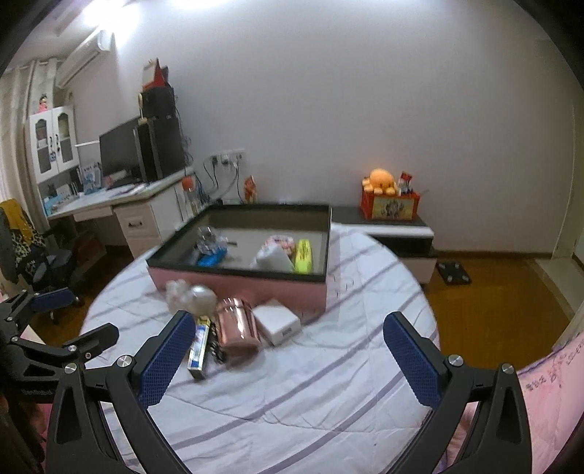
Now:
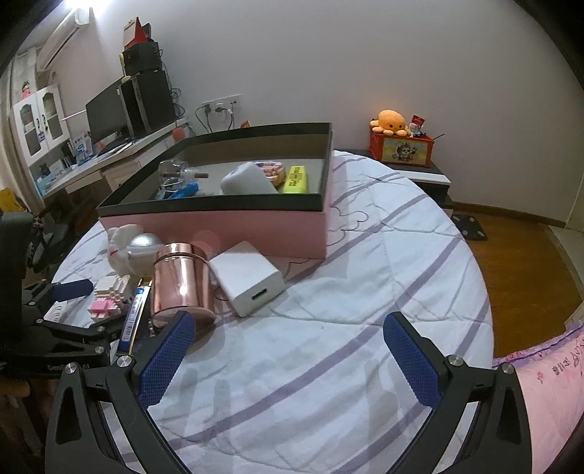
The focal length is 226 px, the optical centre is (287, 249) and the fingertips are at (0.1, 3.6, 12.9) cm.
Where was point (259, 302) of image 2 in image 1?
[286, 336]
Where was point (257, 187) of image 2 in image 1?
[282, 264]
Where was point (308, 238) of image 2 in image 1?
[315, 298]
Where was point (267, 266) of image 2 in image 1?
[291, 315]
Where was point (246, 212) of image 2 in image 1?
[274, 280]
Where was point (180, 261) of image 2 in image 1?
[236, 310]
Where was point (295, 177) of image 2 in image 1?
[303, 251]
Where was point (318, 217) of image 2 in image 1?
[322, 286]
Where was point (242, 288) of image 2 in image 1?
[276, 328]
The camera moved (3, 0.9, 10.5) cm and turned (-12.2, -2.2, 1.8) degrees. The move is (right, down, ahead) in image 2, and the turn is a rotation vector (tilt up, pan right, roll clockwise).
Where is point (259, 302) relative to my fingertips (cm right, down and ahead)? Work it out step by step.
Same point in image 1: (286, 336)
Lens distortion: small
With the camera's turn undone = (286, 336) rotated by (12.2, 2.2, -1.8) degrees = (296, 284)
Parallax in x = 296 - 259 = 37 px
Pixels from centre = 296 - 287 = 9 px
Depth = (focal length * move right - pixels from centre * move ahead) / parallax = (226 * 3 - 9 * 10.5) / 37 = (678 - 94.5) / 37 = 583.5 / 37 = 15.8 cm
Right of the camera = (x - centre x) * depth / focal length = (259 - 287) * 15.8 / 226 = -2.0 cm
Down from the camera = (y - centre y) * depth / focal length = (302 - 249) * 15.8 / 226 = 3.7 cm
From the fingertips = (right, down, depth) - fingertips = (-2.0, 3.7, 15.8) - (0.1, 3.6, 12.9) = (-2.1, 0.1, 2.9) cm
Would closing now pinch that exact spot? no
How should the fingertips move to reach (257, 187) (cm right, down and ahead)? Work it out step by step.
Same point in image 1: (282, 264)
Lens distortion: small
With the camera's turn undone = (282, 264) rotated by (12.2, 2.2, -1.8) degrees = (290, 216)
Parallax in x = 290 - 257 = 33 px
Pixels from centre = 290 - 287 = 3 px
Depth = (focal length * move right - pixels from centre * move ahead) / parallax = (226 * 3 - 3 * 10.5) / 33 = (678 - 31.5) / 33 = 646.5 / 33 = 19.6 cm
Right of the camera: about -2.7 cm
Down from the camera: about -5.6 cm
From the fingertips = (right, down, depth) - fingertips = (-2.7, -5.6, 19.6) - (0.1, 3.6, 12.9) = (-2.8, -9.2, 6.7) cm
Would closing now pinch that exact spot? no
